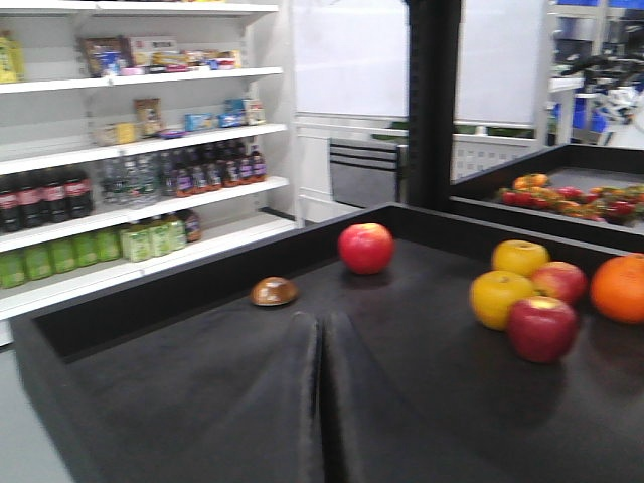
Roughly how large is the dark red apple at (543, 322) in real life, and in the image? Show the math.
True size ~ 8.0 cm
Edge pixels: (536, 361), (548, 297)
Apparent size = sqrt((548 - 536)**2 + (361 - 297)**2) = 65 px
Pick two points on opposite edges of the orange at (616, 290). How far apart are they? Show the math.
True size ~ 8.6 cm
Edge pixels: (616, 257), (616, 320)
Apparent size = 320 - 257 = 63 px
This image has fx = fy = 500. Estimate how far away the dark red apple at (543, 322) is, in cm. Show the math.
Depth = focal length * true size / apparent size = 500 * 8.0 / 65 = 61.5 cm
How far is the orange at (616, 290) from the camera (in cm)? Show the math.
Depth = focal length * true size / apparent size = 500 * 8.6 / 63 = 68.3 cm
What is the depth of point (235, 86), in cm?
293.8
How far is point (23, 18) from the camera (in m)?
2.18
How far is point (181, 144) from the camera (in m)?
2.43
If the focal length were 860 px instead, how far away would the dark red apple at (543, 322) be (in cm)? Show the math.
Depth = focal length * true size / apparent size = 860 * 8.0 / 65 = 105.8 cm
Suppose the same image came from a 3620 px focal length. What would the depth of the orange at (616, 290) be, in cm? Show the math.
Depth = focal length * true size / apparent size = 3620 * 8.6 / 63 = 494.2 cm
